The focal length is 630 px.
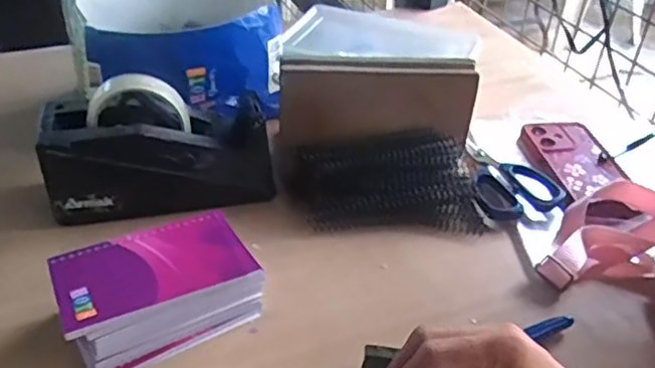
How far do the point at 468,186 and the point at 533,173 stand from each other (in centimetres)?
8.4

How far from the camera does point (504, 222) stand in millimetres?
612

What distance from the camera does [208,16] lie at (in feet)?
2.705

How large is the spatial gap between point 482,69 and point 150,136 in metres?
0.521

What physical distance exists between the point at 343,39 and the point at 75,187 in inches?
17.79

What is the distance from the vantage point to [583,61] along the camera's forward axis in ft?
3.012

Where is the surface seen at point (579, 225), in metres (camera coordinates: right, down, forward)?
(0.236, 0.039, 0.591)

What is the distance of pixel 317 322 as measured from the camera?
0.506 meters

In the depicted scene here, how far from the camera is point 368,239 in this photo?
58.3 centimetres

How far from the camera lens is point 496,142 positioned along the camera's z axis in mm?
734

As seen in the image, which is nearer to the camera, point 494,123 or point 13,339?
point 13,339

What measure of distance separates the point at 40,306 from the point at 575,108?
2.324ft

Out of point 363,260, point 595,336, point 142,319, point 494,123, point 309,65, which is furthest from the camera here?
point 494,123

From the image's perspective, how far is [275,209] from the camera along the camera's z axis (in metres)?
0.629

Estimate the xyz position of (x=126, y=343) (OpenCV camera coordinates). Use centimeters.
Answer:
(-14.3, 11.3, 44.7)

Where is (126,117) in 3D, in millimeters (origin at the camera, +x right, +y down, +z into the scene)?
(-186, -62, 581)

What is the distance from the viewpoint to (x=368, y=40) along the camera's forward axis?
33.99 inches

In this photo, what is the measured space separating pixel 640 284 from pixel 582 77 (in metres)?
0.441

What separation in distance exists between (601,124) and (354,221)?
1.477 feet

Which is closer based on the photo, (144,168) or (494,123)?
(144,168)

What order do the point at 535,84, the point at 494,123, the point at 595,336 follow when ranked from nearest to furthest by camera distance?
the point at 595,336, the point at 494,123, the point at 535,84

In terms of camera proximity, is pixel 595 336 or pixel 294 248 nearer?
pixel 595 336

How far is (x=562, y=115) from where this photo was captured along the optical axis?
0.850 metres
